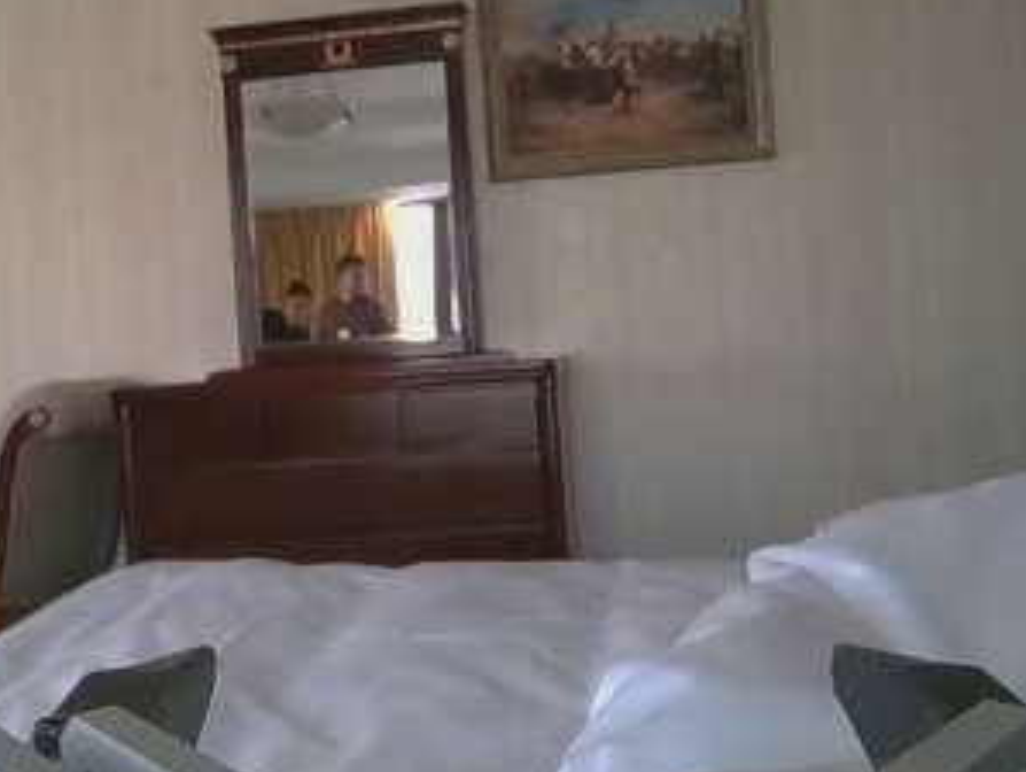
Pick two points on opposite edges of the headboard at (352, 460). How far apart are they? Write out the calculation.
True span ≈ 112.5 cm
Opposite edges: (125, 460), (559, 460)
Apparent span = 559 − 125 = 434 px
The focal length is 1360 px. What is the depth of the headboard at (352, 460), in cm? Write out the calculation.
Distance from the camera = focal length × true span / apparent span = 1360 × 112.5 / 434 = 352.5 cm
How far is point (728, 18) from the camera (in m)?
3.737
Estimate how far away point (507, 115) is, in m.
3.824
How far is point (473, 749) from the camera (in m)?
1.031
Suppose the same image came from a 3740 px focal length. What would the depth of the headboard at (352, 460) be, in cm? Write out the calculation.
Distance from the camera = focal length × true span / apparent span = 3740 × 112.5 / 434 = 969.5 cm
